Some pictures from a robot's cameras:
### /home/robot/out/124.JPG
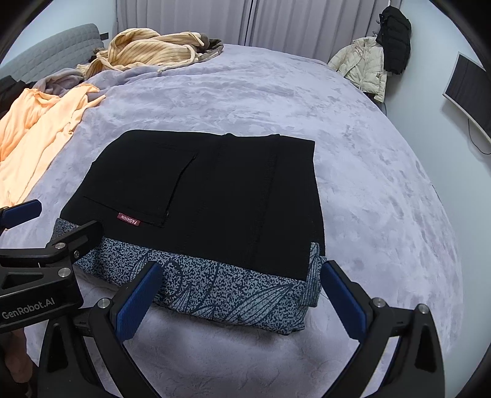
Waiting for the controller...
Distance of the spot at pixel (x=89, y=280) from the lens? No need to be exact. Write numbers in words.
one hundred forty-three millimetres

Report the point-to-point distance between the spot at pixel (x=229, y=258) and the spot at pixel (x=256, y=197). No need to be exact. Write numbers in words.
fifty-six millimetres

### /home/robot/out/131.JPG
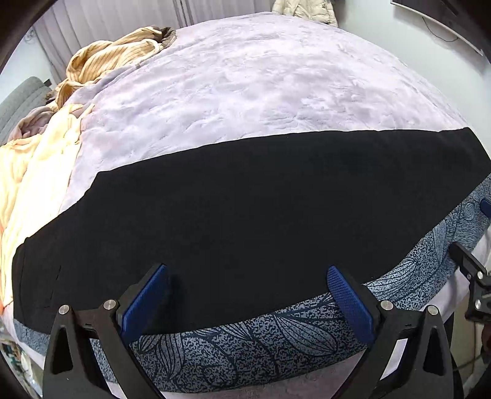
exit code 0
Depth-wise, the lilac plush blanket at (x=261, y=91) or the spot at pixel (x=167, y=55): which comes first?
the lilac plush blanket at (x=261, y=91)

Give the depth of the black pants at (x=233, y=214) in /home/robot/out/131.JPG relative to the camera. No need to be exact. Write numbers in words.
one hundred twenty-five millimetres

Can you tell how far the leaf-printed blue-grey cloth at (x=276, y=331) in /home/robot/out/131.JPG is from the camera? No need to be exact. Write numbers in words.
ninety-two millimetres

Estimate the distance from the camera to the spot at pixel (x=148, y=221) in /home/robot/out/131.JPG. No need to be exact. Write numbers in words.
one hundred thirty-four millimetres

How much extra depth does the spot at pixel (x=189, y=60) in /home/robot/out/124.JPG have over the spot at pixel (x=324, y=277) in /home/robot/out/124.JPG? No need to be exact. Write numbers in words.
five hundred four millimetres

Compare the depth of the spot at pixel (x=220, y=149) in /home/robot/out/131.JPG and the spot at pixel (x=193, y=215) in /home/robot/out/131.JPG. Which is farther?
the spot at pixel (x=220, y=149) in /home/robot/out/131.JPG

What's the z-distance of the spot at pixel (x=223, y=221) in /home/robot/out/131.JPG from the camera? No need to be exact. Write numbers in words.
one hundred twenty-four millimetres

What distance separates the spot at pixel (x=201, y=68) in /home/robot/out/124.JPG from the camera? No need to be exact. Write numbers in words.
five hundred twenty-six millimetres

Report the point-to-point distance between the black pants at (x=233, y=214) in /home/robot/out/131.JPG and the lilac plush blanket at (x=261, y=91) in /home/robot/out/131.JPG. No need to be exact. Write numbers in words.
one hundred ninety-five millimetres

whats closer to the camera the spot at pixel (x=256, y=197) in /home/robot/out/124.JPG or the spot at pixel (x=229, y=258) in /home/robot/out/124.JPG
the spot at pixel (x=229, y=258) in /home/robot/out/124.JPG

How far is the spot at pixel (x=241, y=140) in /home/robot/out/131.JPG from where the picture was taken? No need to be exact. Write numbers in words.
one hundred fifty-seven millimetres

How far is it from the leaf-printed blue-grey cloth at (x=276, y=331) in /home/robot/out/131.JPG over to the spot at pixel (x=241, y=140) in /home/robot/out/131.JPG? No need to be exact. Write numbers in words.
one hundred forty-seven millimetres

